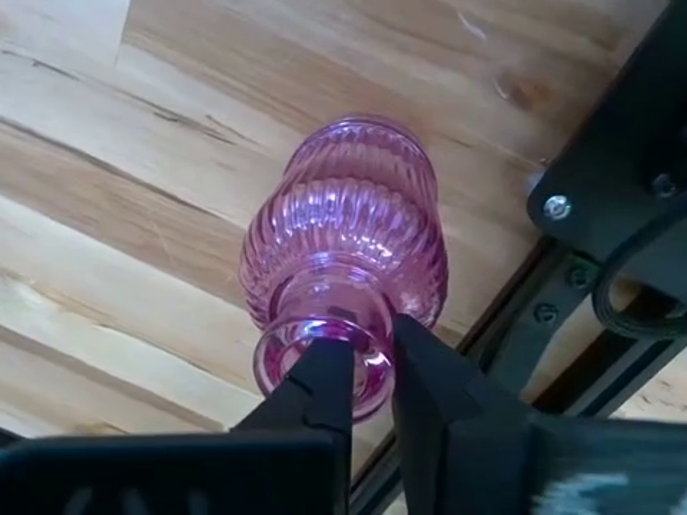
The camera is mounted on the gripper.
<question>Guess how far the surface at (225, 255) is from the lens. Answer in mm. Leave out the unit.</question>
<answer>233</answer>
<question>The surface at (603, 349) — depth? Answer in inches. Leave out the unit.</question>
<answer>8.8</answer>
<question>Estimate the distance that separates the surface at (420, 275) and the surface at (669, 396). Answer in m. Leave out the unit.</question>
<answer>0.203</answer>
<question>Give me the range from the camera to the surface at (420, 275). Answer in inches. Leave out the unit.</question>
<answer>4.8</answer>
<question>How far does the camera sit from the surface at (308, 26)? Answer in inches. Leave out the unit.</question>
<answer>7.2</answer>
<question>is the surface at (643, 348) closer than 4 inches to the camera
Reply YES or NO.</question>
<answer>NO</answer>
